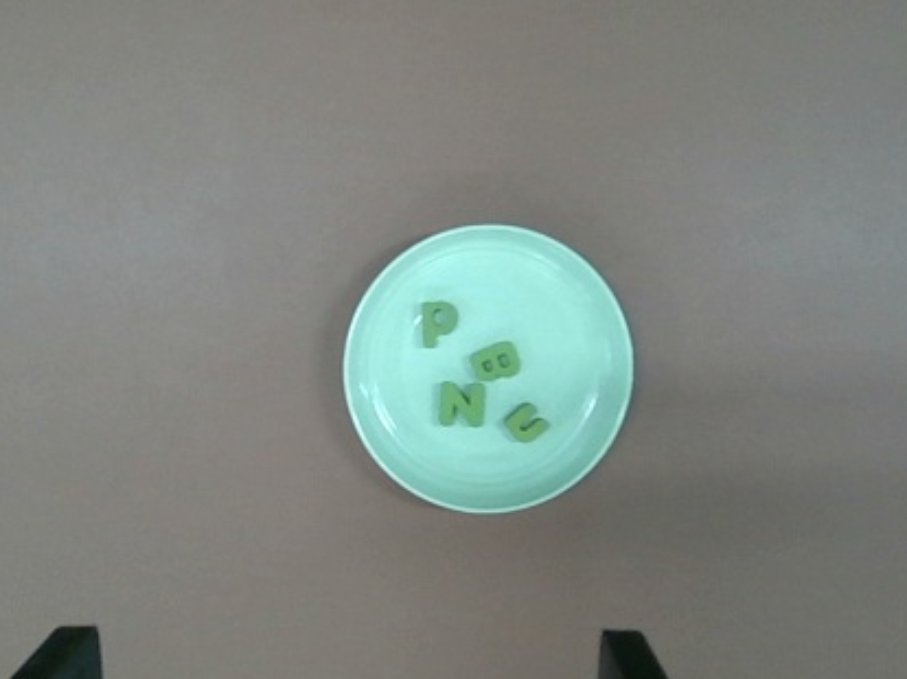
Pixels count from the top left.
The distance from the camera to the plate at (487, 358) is 0.601 m.
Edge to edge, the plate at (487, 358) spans 0.199 m.
